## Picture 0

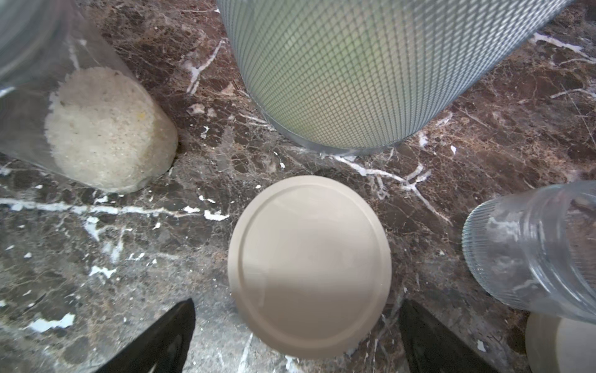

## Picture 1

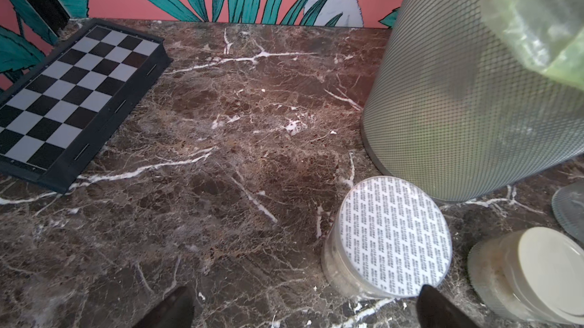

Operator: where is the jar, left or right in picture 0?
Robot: left
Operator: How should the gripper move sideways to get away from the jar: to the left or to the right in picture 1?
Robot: left
